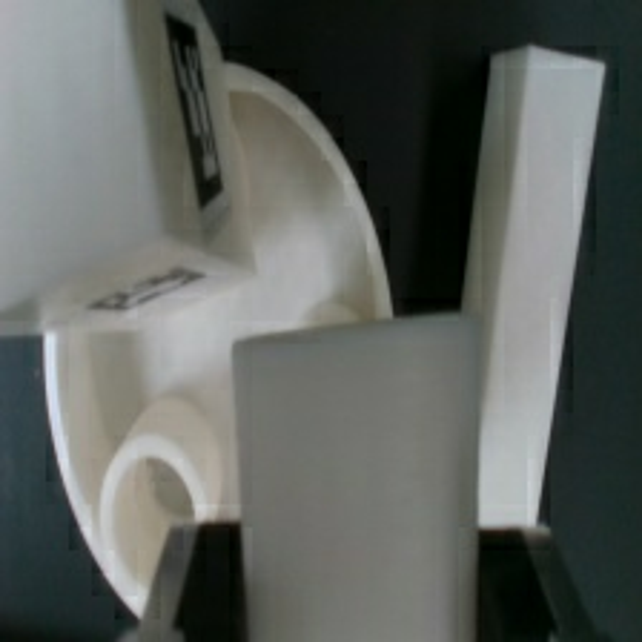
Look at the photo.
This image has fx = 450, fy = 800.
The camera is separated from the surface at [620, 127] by 151 mm.
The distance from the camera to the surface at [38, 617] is 178 mm.
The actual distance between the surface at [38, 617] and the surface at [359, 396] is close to 169 mm.
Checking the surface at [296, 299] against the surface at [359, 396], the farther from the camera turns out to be the surface at [296, 299].
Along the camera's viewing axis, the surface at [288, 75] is 149 mm out.
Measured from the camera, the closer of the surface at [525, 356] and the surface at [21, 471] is the surface at [525, 356].
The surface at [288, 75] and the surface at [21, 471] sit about 128 mm from each other.
